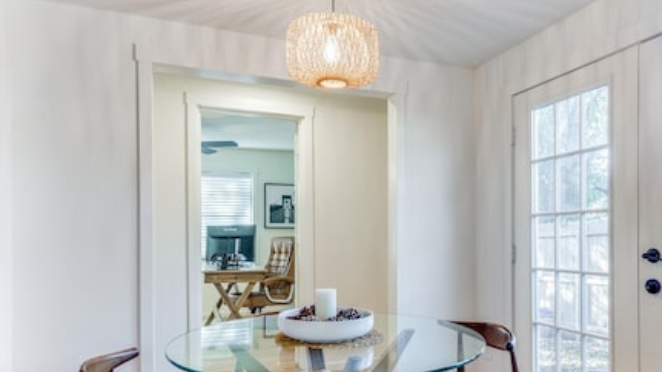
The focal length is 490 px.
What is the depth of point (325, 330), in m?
1.799
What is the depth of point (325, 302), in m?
1.917
